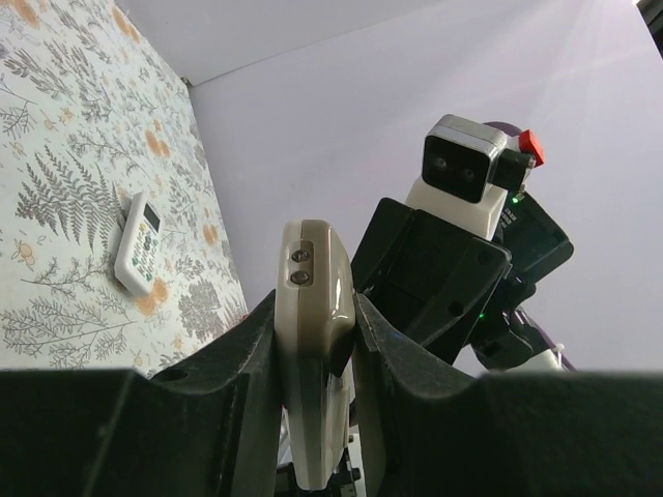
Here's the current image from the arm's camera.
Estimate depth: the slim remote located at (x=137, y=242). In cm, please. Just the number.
41.6
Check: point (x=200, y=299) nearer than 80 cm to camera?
Yes.
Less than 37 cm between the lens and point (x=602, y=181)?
No.
